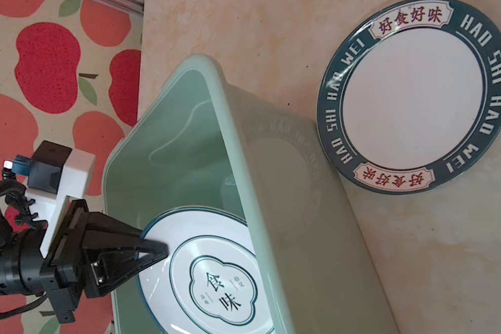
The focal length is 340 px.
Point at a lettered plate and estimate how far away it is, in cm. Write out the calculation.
Location: (415, 94)
Edge pixels: (338, 50), (491, 142)
Size in the image = √((491 - 338)² + (142 - 50)²) = 179 px
Physical size ≈ 17.7 cm
Distance from the camera = focal length × physical size / size in the image = 340 × 17.7 / 179 = 33.6 cm
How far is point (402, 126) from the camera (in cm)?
35.0
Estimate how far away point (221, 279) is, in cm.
32.6
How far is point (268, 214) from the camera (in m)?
0.24
